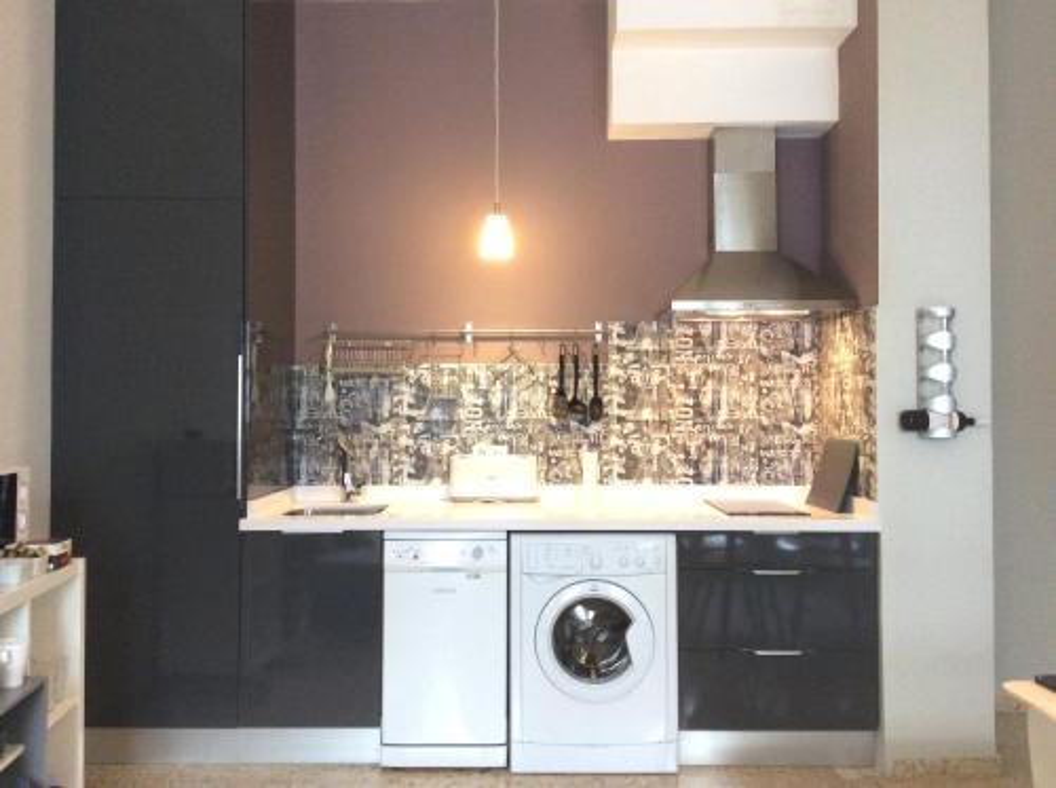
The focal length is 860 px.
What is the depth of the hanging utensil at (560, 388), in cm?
353.1
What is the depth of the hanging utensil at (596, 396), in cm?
354.5
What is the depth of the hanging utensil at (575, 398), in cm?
353.5
